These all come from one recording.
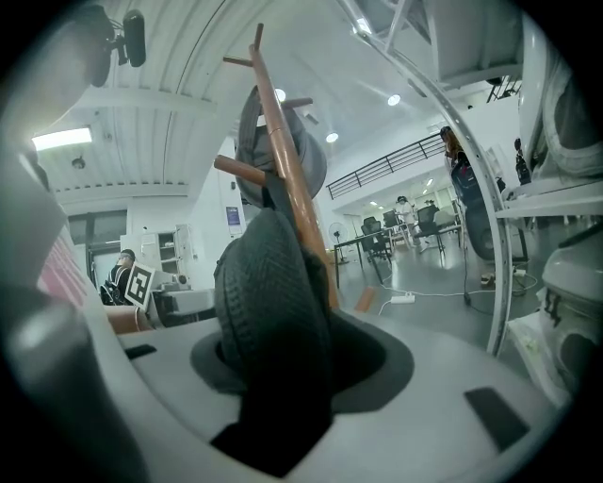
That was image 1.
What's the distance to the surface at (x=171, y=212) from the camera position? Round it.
2.1 meters
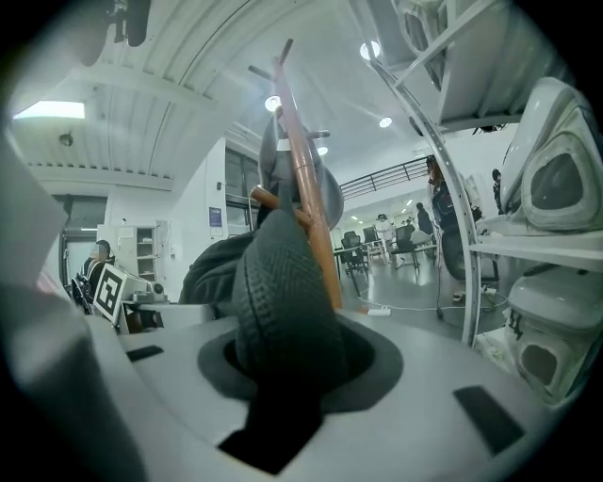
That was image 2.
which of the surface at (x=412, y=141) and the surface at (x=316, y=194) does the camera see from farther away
The surface at (x=412, y=141)
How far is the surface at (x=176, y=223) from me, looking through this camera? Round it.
2.1 meters
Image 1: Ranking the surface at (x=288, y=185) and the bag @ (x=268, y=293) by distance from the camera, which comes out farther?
The surface at (x=288, y=185)
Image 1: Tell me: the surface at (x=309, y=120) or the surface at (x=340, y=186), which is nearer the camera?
The surface at (x=309, y=120)
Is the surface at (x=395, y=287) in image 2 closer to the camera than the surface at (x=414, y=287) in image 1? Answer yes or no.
No
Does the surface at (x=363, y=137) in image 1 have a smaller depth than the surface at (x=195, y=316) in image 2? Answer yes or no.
No
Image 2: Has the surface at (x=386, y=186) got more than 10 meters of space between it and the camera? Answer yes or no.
No
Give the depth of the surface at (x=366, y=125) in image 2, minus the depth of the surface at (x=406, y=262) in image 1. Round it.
1.6 meters
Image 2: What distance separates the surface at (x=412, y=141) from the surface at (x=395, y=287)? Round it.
5.7 meters
